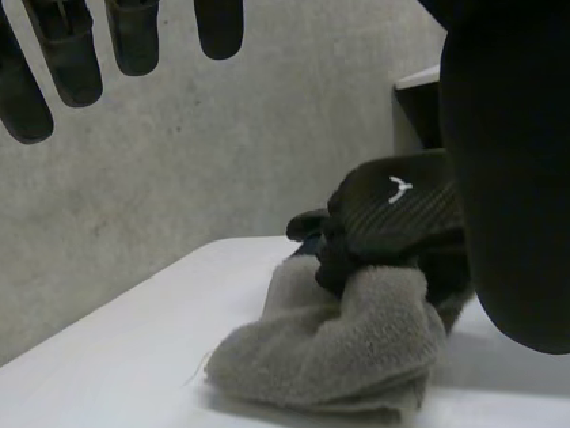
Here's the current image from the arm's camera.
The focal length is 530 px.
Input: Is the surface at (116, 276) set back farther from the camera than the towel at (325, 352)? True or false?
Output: true
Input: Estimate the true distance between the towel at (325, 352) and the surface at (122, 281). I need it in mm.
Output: 506 millimeters
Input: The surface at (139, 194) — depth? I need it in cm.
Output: 84.9 centimeters
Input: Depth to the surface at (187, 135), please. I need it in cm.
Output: 95.2 centimeters
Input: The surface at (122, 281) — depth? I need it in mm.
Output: 807 millimeters
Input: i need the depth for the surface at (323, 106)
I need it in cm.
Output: 136.3 centimeters
